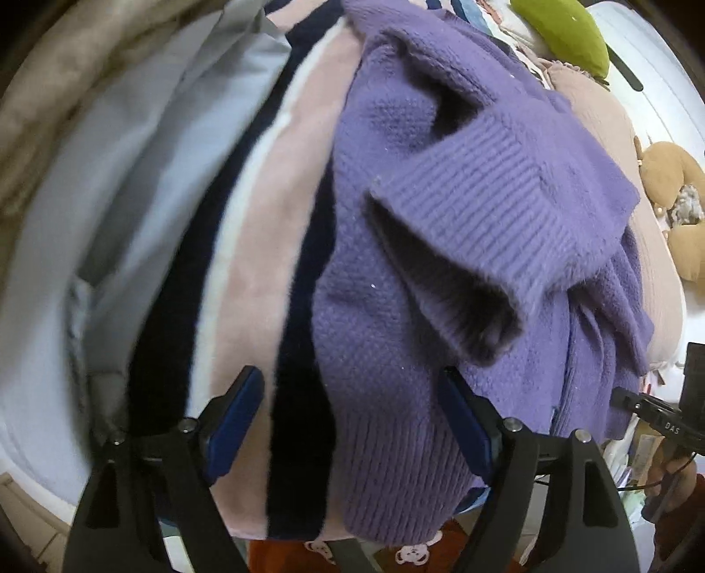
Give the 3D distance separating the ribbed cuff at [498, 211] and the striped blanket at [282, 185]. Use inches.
4

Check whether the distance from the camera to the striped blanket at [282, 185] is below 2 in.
no

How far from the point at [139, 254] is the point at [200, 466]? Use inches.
3

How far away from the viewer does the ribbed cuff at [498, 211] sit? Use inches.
3

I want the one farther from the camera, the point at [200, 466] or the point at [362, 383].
point at [362, 383]

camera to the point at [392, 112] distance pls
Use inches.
5

